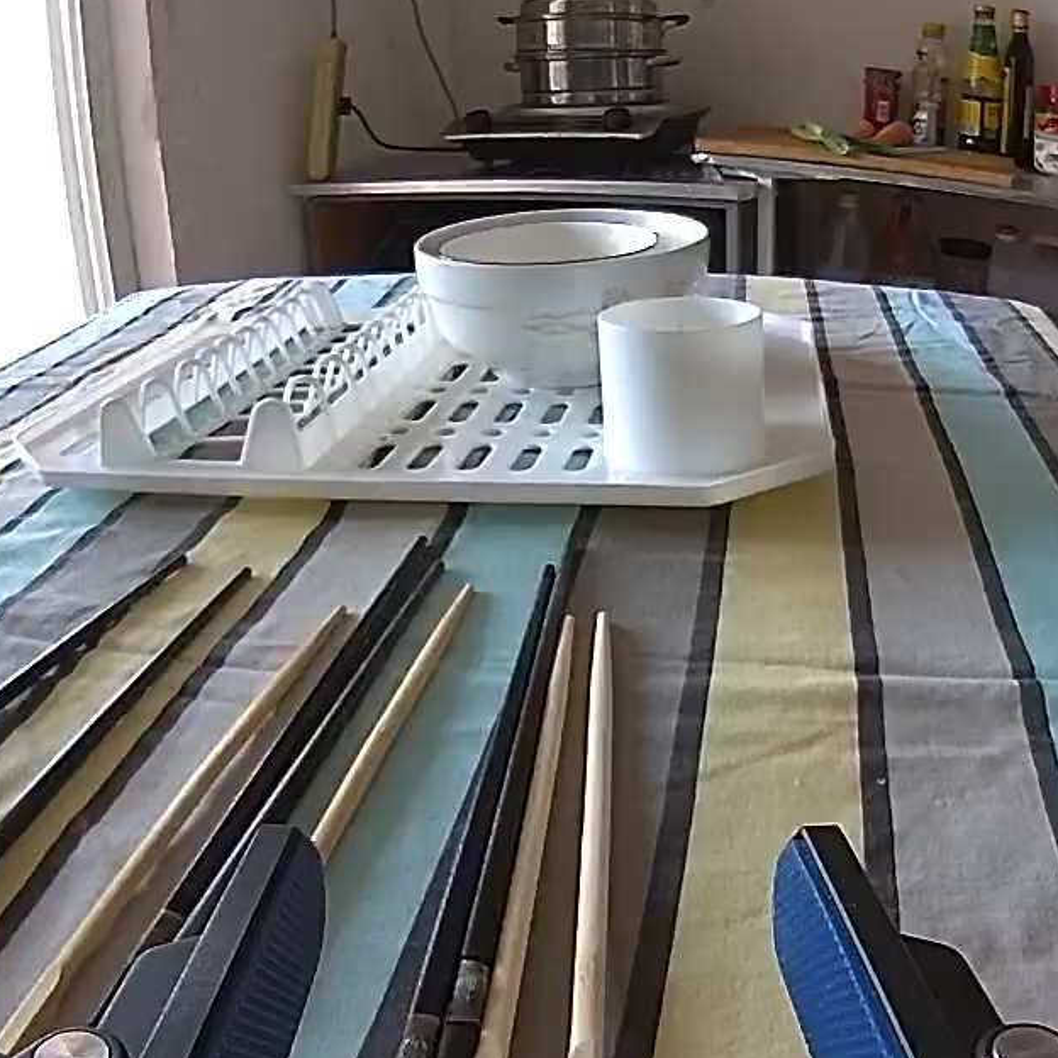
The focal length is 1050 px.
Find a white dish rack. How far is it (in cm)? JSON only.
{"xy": [307, 373], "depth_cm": 58.6}
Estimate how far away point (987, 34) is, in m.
1.407
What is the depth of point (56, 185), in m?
1.335
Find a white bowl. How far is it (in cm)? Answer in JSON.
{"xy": [514, 290], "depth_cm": 47.9}
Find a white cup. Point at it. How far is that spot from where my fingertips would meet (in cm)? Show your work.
Where the fingertips would meet: pixel (548, 879), depth ~ 12.9 cm
White cup: pixel (684, 358), depth ~ 39.0 cm
Forward = object depth - fingertip depth = 39.0 - 12.9 = 26.1 cm
Right of the fingertips ~ 5.4 cm
Down from the fingertips ~ -12.5 cm
Straight-line distance = sqrt(forward**2 + right**2 + down**2) = sqrt(26.1**2 + 5.4**2 + (-12.5)**2) = 29.4 cm
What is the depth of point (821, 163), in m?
1.246
